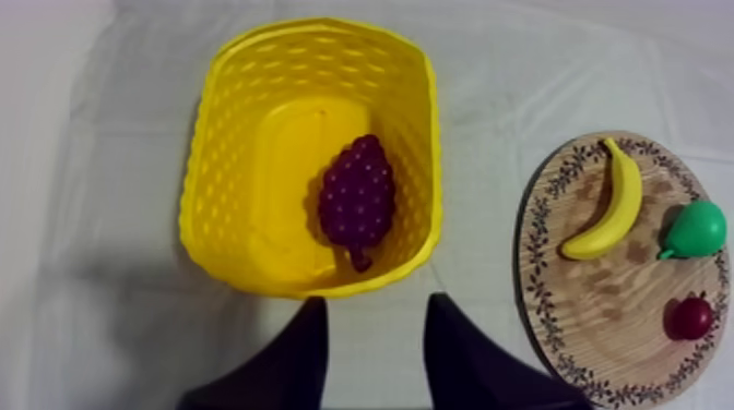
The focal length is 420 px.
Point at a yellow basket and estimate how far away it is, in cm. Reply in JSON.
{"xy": [319, 82], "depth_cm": 42.1}
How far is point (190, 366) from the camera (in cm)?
36.5
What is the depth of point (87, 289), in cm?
38.2
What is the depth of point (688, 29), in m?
0.505
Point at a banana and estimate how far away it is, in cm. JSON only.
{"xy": [598, 239], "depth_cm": 37.9}
